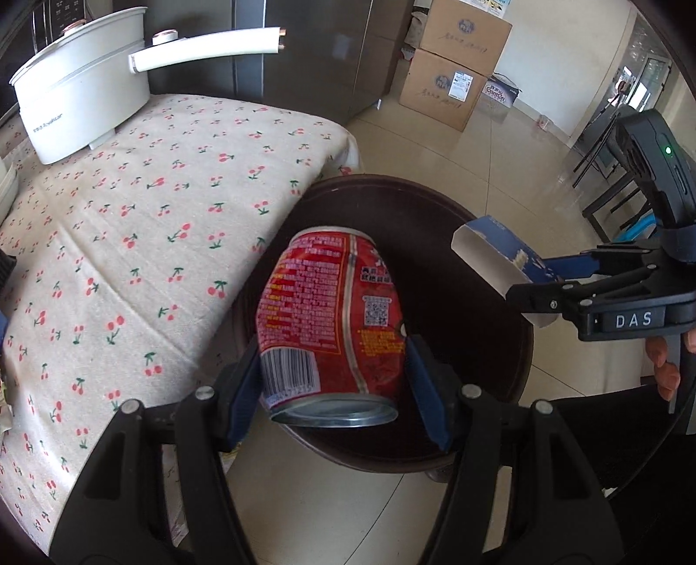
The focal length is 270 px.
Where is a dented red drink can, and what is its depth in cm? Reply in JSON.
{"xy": [329, 322], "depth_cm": 9.5}
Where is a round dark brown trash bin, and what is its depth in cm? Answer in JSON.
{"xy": [470, 328], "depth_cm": 28.7}
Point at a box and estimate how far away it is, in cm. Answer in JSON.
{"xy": [440, 89], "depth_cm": 87.1}
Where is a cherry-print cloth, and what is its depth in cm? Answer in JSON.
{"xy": [136, 240], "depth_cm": 14.7}
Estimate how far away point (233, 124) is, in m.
0.239
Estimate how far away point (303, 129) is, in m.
0.241
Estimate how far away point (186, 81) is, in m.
0.394
